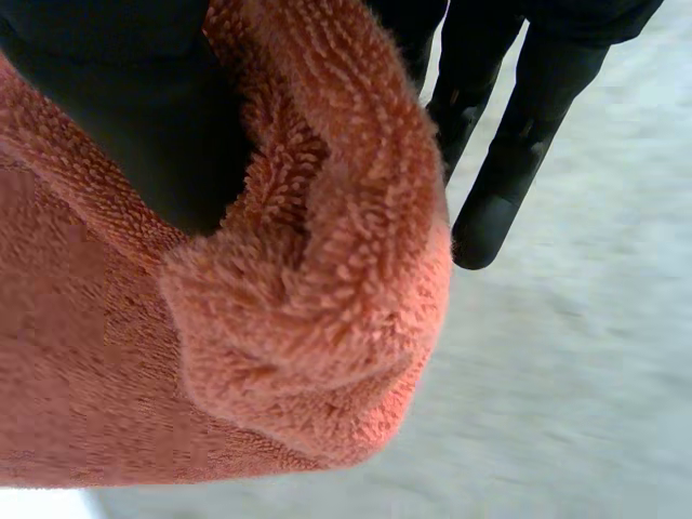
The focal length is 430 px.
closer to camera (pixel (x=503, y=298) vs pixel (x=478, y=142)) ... pixel (x=503, y=298)
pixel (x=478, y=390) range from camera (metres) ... 0.495
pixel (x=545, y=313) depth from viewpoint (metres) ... 0.524
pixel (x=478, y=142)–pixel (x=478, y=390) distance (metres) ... 0.345
